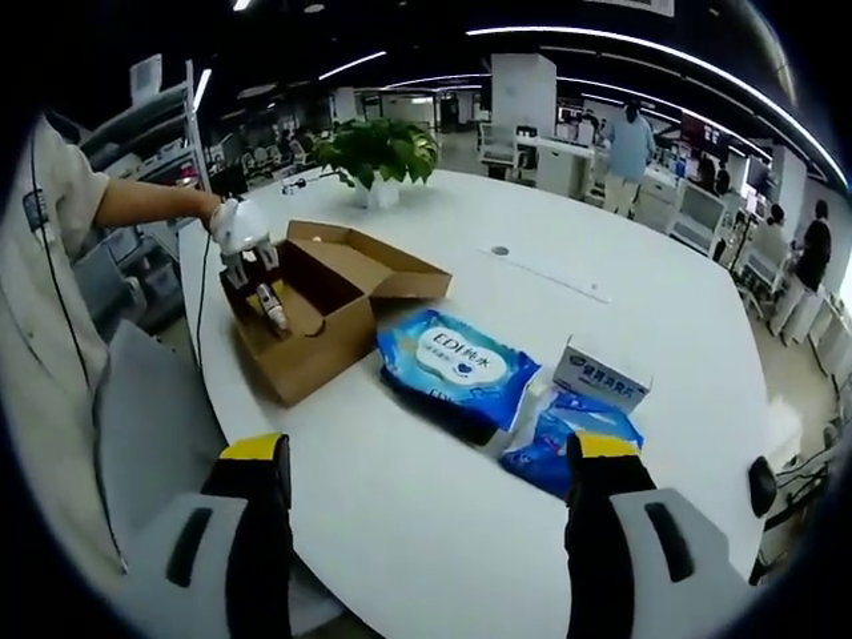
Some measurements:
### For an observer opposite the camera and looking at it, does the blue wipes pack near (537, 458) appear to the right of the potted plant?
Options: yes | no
no

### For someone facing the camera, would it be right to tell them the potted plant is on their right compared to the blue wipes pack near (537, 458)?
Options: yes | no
yes

